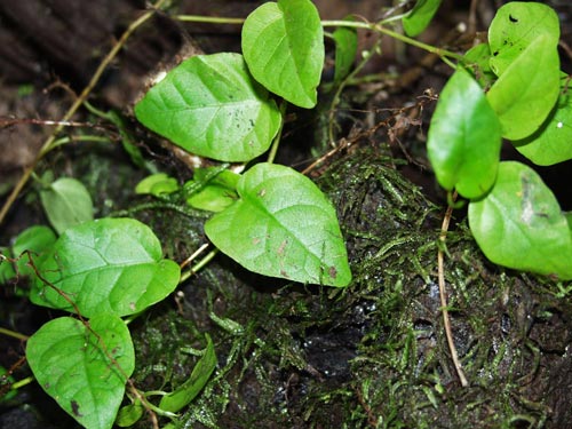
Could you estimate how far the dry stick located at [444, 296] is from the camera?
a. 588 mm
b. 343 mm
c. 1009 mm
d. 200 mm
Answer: d
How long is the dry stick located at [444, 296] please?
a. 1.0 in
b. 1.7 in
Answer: b
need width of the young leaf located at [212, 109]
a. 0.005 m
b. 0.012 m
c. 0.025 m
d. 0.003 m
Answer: c
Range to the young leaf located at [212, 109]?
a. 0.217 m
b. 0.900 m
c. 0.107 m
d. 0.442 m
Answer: a
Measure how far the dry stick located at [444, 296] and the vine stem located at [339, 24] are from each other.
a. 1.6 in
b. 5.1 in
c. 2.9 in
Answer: c
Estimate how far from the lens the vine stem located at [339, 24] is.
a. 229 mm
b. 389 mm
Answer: a
